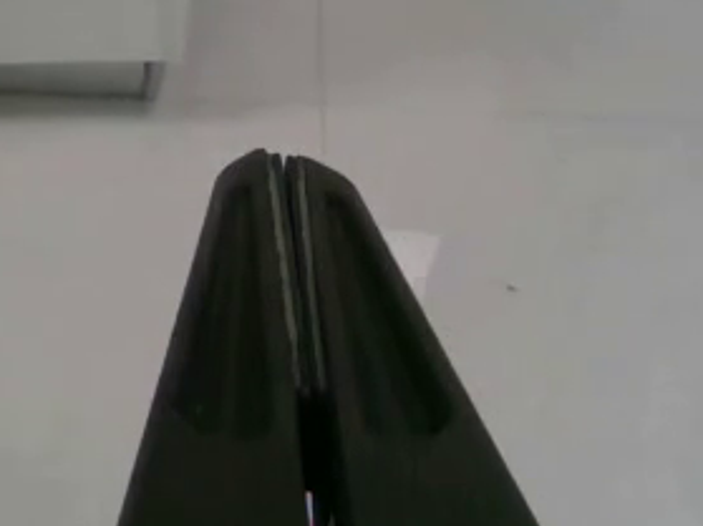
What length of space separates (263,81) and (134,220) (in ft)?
0.82

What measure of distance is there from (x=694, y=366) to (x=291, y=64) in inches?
21.33

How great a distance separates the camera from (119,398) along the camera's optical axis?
74.4cm

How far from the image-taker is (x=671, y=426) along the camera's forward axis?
2.702 ft

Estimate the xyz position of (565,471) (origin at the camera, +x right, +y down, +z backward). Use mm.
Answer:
(183, 183, -782)

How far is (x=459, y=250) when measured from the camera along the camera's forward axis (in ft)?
2.93

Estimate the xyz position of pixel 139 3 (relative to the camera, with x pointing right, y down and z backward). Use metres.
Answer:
(-0.207, -0.254, -0.777)

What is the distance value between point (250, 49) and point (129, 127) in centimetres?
19.1

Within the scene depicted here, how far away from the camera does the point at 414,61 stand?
1035mm

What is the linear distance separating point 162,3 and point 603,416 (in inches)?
22.54

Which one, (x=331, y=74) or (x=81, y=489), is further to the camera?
(x=331, y=74)

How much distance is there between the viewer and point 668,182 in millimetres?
986

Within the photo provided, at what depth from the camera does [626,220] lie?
948 mm

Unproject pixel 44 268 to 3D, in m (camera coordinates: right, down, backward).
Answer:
(-0.309, 0.007, -0.803)

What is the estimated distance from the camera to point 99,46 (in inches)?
32.30

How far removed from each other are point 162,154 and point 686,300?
0.56 metres

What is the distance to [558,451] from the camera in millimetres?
790

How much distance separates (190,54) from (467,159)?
1.159 ft

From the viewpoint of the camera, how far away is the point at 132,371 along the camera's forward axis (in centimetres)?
75.9
